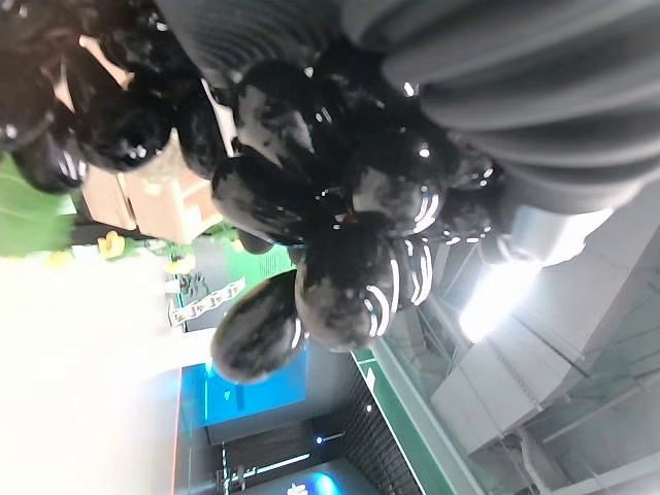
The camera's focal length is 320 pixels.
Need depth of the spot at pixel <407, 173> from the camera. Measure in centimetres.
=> 7.0
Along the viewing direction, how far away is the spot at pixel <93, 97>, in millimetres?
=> 86
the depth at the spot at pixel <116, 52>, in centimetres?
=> 8.4
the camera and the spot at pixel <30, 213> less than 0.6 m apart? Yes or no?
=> Yes
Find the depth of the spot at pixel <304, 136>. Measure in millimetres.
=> 71
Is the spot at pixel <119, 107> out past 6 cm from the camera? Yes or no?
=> Yes
